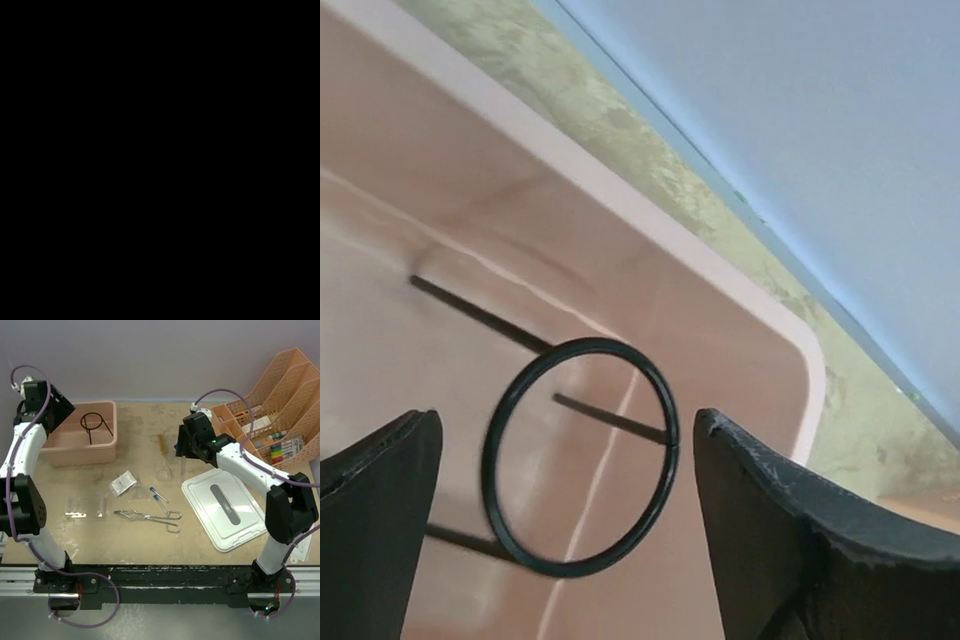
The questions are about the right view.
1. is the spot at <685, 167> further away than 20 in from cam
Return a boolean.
False
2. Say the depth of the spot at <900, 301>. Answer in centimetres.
48.5
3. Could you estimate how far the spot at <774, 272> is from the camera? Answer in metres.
0.455
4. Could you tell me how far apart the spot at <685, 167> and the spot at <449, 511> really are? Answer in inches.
10.2
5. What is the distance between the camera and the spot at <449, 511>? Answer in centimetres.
28.6
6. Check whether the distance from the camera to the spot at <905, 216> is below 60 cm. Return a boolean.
True
